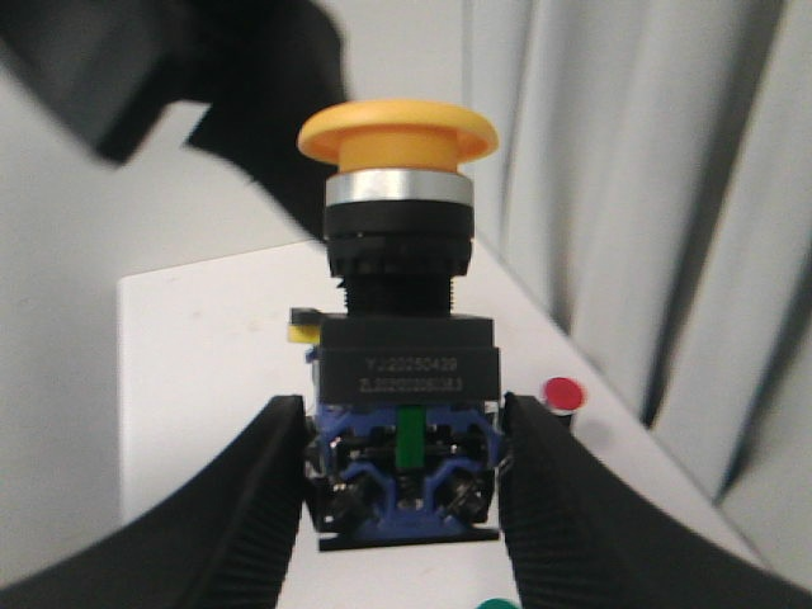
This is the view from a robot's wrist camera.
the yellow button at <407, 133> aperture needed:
1 centimetre
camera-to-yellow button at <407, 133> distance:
11 centimetres
